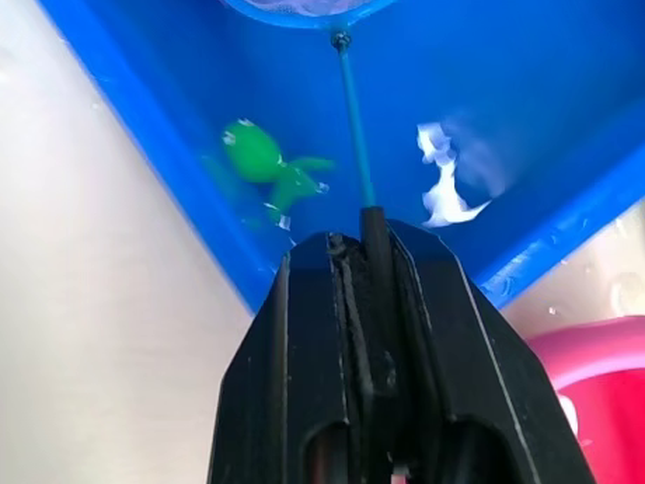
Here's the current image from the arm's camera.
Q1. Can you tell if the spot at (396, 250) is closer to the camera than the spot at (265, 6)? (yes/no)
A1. Yes.

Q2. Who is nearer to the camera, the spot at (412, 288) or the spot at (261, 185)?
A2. spot at (412, 288)

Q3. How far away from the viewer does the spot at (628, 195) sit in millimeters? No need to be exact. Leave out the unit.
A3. 132

